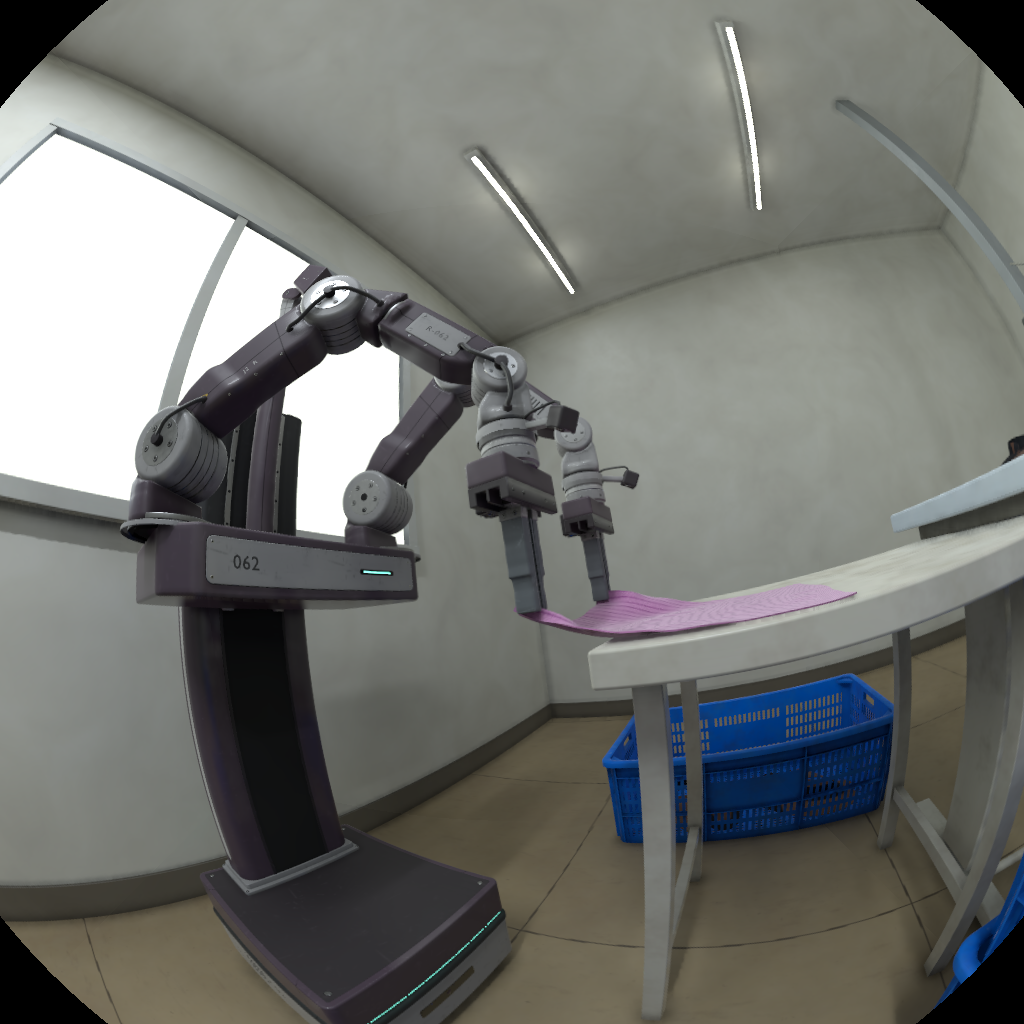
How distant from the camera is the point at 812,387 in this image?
1744 mm

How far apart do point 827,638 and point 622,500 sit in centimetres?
209.2

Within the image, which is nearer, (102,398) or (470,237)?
(102,398)

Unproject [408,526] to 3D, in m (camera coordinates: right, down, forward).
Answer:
(-0.412, 0.058, 1.527)

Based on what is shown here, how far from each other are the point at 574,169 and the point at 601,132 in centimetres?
26.1

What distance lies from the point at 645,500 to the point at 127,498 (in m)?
2.310

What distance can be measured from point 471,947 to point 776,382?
8.712ft

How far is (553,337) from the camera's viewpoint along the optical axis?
266.6cm

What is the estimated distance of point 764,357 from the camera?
1909mm

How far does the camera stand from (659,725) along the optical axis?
0.330 metres

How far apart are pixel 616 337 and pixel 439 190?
1.483m

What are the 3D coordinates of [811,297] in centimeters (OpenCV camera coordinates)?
(194.0, -139.0, 175.5)

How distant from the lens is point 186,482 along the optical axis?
0.365m

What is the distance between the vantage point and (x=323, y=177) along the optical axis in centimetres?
124.8

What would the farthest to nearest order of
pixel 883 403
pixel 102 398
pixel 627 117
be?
pixel 883 403, pixel 627 117, pixel 102 398

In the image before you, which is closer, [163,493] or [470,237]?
[163,493]

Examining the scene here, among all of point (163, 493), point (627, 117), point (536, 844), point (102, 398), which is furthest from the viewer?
point (627, 117)

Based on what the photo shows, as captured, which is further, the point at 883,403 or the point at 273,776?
the point at 883,403

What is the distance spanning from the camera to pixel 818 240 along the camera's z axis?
168.1 cm

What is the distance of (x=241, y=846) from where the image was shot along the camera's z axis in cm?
37.5

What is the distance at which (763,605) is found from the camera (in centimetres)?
33.6

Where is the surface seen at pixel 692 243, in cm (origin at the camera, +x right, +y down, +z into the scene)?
(115.2, -171.3, 191.5)

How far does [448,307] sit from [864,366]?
2.671 metres
